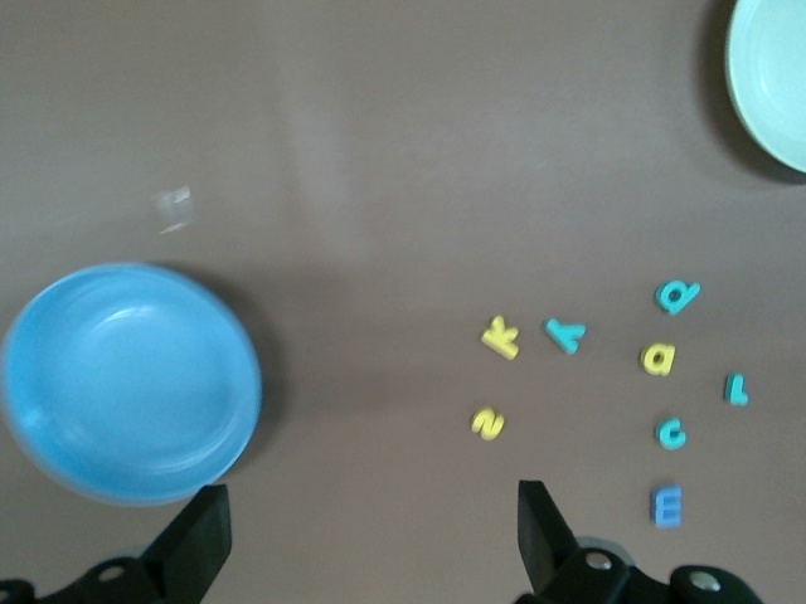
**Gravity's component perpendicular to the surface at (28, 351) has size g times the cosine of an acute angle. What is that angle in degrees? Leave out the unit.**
35

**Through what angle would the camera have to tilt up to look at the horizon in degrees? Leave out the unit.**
80

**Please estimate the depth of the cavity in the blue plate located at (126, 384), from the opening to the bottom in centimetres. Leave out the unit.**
2.1

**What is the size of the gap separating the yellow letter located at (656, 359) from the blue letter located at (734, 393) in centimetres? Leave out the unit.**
5.5

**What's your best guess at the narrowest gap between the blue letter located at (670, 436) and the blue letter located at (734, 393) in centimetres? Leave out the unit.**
4.4

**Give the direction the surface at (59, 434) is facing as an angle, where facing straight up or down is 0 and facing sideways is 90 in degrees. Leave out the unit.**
33

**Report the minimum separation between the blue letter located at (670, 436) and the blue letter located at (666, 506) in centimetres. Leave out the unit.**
3.6

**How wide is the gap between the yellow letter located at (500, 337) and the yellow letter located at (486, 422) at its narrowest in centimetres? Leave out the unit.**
4.7

